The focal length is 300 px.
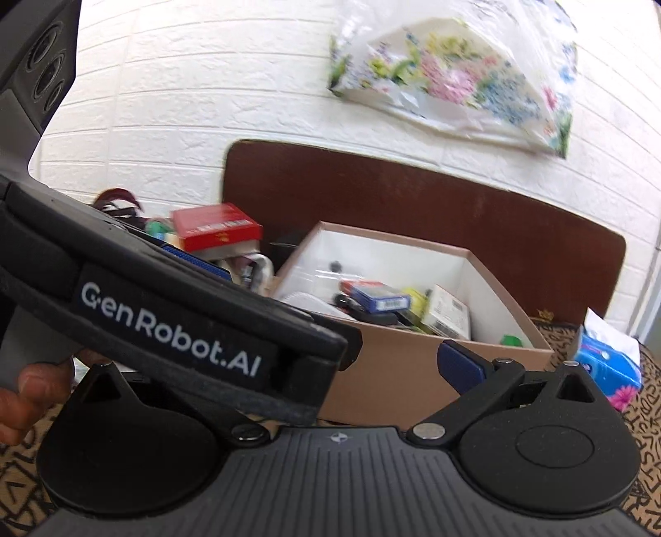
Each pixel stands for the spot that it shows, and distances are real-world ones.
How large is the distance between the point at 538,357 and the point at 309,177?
426mm

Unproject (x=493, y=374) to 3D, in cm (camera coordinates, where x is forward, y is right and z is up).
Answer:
(8.0, 4.6, -3.2)

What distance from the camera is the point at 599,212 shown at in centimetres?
49.7

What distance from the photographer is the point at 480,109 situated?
42.8 cm

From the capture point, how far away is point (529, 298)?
52.8 centimetres

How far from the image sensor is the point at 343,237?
1.697ft

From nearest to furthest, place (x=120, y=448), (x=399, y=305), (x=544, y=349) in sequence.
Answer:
1. (x=120, y=448)
2. (x=544, y=349)
3. (x=399, y=305)

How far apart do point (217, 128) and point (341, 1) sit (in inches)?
13.21

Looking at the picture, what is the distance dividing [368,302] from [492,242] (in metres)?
0.283

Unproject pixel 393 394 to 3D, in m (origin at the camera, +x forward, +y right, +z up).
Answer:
(0.253, 0.047, -0.111)

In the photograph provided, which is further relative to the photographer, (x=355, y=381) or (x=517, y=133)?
(x=517, y=133)

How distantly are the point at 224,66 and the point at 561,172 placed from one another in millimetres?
687

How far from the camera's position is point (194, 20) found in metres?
0.422

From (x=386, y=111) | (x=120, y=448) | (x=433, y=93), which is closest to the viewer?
(x=120, y=448)

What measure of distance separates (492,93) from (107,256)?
1.828 feet

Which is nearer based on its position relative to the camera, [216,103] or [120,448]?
[120,448]

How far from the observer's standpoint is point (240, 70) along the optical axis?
0.462 m

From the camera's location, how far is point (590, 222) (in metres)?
0.469

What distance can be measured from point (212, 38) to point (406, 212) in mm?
505

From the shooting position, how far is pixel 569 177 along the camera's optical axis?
48.4 centimetres

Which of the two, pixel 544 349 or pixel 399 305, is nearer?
pixel 544 349

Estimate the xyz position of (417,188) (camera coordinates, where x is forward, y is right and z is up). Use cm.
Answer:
(49.2, 13.0, 13.2)

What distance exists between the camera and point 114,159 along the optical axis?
20.47 inches
